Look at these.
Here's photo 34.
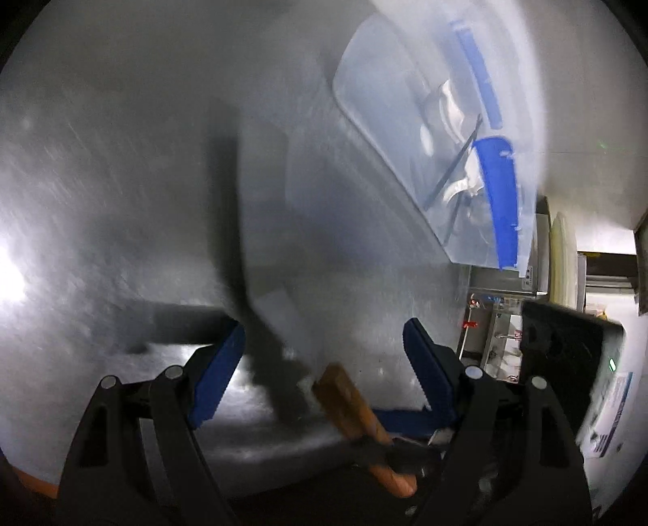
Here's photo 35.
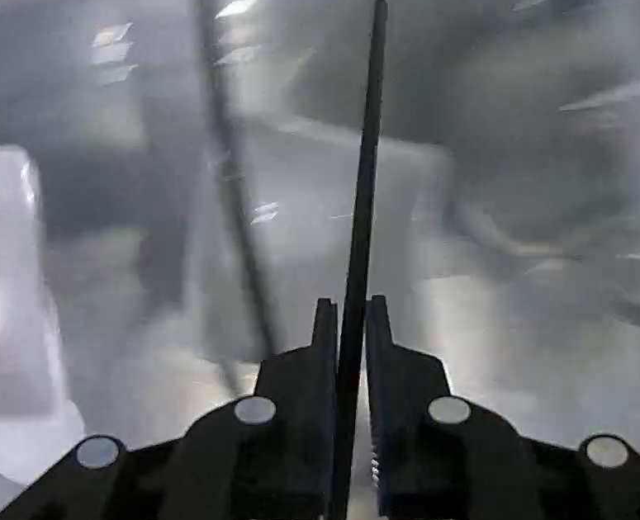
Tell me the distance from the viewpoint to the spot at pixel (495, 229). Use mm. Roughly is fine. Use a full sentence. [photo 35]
The spot at pixel (495, 229) has a depth from the camera of 241mm.
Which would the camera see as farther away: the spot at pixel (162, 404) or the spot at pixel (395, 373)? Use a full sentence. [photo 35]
Depth comparison of the spot at pixel (162, 404) and the spot at pixel (395, 373): the farther is the spot at pixel (162, 404).
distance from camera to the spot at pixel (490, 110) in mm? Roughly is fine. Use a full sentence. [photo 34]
Seen from the camera, the spot at pixel (490, 110) lies at a depth of 327mm.
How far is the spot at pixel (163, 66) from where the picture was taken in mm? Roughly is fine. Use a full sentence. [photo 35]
The depth of the spot at pixel (163, 66) is 180mm.
